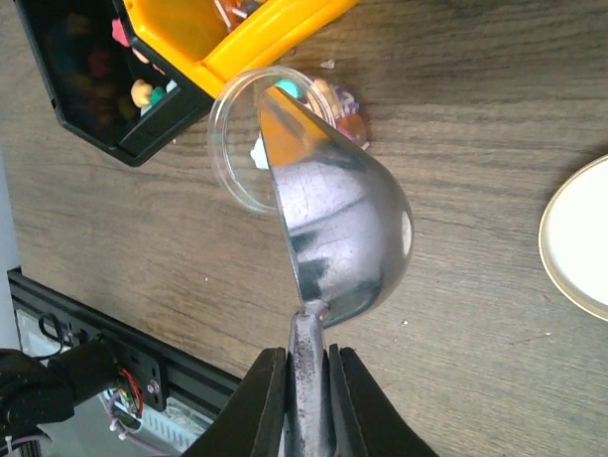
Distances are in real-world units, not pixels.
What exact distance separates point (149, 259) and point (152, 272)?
1.4 centimetres

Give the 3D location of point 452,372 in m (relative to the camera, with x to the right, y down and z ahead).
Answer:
(0.096, 0.092, 0.248)

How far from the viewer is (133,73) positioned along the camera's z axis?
0.358m

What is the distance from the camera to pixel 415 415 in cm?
26.9

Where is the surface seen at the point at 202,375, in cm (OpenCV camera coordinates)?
(-10.4, 15.0, 39.3)

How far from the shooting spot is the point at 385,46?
231 mm

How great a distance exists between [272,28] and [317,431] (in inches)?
8.50

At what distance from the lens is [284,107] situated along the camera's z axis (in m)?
0.115

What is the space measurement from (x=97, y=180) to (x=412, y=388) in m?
0.384

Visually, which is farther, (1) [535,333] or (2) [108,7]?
(2) [108,7]

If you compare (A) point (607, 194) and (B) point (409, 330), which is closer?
(A) point (607, 194)

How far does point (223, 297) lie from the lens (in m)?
0.353

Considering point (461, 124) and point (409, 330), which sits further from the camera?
point (409, 330)

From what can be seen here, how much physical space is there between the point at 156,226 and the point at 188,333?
114 millimetres

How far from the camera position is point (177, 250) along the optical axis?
1.236ft

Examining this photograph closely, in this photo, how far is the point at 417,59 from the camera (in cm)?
22.3

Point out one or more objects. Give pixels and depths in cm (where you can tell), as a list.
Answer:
- metal scoop (334,236): 10.0 cm
- clear jar (223,157)
- orange bin (283,28): 22.3 cm

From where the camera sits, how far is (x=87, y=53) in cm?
33.1
